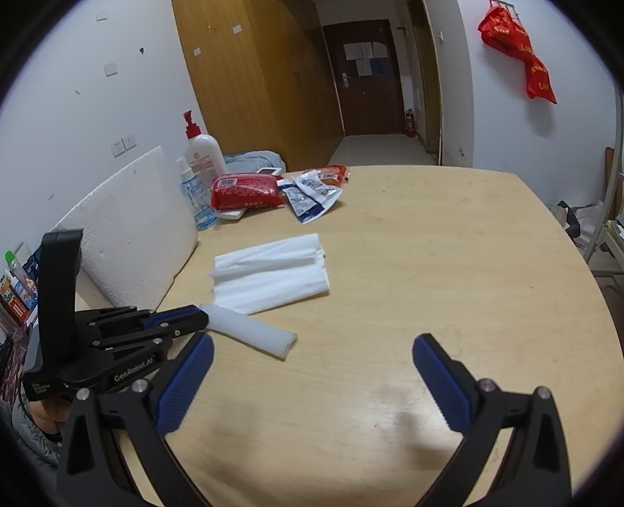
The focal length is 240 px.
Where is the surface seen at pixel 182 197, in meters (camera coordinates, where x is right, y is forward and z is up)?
(-0.180, 0.287, 0.094)

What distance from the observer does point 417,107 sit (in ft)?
8.312

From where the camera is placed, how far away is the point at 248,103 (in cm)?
131.7

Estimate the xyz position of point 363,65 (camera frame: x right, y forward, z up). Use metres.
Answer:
(0.768, 2.620, 3.035)

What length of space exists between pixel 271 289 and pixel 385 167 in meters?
0.327

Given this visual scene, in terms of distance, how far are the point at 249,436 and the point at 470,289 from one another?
21.5cm

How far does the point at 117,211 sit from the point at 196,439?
0.233 metres

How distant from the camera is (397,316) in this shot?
7.16 inches

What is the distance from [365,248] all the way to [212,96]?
1781mm

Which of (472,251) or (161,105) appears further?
(161,105)

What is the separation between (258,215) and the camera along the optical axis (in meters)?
0.359

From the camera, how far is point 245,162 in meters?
1.444

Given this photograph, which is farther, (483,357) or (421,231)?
(421,231)

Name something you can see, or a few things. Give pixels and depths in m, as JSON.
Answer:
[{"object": "white foam board", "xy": [129, 226], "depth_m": 0.206}, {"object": "red soft pack", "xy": [246, 192], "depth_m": 0.340}, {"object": "wooden table", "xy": [429, 253], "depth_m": 0.224}, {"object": "pump bottle", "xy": [203, 156], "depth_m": 0.363}]

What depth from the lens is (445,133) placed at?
5.147ft

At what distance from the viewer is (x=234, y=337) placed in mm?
194

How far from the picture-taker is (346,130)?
11.413 feet

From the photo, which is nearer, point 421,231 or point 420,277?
point 420,277
